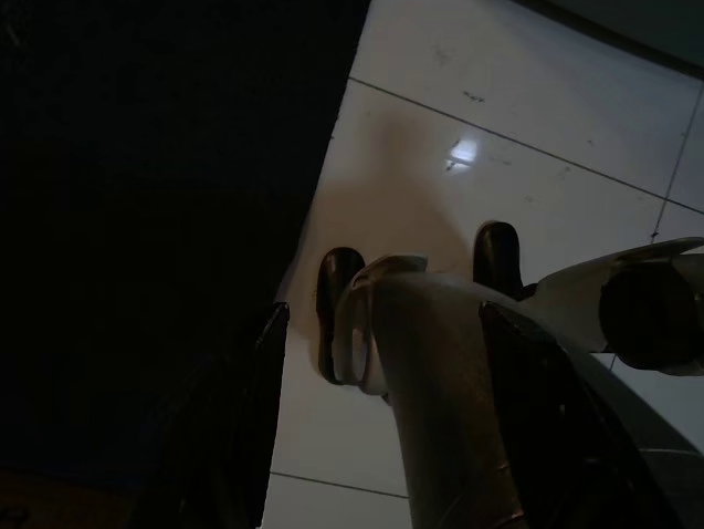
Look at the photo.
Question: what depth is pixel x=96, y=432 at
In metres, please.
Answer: 0.561 m

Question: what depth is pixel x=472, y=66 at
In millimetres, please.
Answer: 620 mm

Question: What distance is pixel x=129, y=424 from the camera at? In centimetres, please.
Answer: 56.8 cm

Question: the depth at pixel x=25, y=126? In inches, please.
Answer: 20.4 in

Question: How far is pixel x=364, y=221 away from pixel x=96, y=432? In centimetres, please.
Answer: 44.0 cm

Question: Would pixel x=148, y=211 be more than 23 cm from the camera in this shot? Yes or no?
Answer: yes

